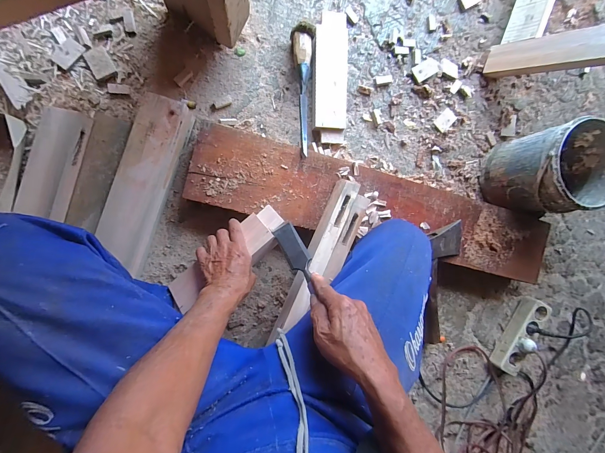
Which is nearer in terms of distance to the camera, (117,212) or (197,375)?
(197,375)

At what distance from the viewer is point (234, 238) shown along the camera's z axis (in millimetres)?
509

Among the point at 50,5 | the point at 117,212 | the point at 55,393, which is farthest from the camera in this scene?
the point at 117,212

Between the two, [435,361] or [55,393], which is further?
[435,361]

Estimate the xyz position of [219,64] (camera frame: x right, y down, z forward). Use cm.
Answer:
(-17.0, -33.2, 59.3)

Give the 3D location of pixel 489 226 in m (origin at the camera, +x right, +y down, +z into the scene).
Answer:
(0.426, 0.001, 0.659)

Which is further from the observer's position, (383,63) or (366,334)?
(383,63)

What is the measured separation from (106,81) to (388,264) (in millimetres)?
603

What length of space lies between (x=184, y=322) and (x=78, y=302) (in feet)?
0.384

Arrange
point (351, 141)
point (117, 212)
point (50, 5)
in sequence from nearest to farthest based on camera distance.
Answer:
point (50, 5)
point (117, 212)
point (351, 141)

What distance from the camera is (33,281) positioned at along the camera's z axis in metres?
0.294

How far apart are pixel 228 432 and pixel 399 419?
18.6cm

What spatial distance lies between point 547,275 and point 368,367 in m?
0.743

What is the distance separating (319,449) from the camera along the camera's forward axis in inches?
12.81

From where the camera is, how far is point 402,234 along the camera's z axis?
509mm

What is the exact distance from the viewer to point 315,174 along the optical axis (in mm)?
582

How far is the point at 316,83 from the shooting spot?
24.35 inches

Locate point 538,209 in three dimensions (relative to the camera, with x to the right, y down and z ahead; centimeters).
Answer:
(51.4, -3.8, 63.4)

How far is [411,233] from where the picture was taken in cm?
51.1

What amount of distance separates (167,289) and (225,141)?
0.295m

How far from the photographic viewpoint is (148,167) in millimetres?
519

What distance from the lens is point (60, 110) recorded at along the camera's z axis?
485 mm

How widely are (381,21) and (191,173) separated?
55.3 cm
